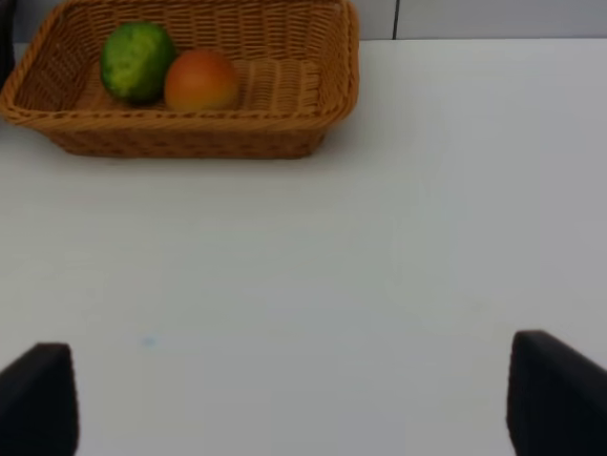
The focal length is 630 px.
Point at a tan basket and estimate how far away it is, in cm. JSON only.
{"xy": [323, 88], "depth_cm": 54.7}
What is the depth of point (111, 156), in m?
0.55
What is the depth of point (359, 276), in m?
0.44
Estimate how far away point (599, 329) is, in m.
0.40
